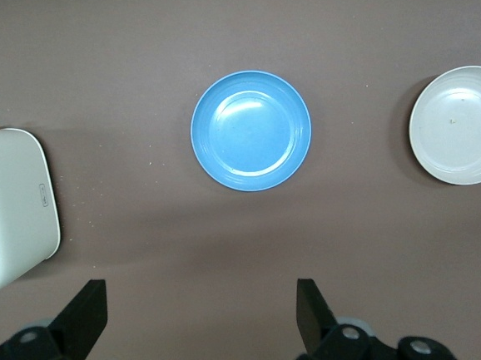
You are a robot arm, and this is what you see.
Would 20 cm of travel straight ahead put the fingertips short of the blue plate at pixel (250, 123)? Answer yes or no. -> yes
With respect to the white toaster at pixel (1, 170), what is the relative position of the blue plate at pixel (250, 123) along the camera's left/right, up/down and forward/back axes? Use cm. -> right: 34.7 cm, then up: 7.8 cm, then forward: 11.4 cm
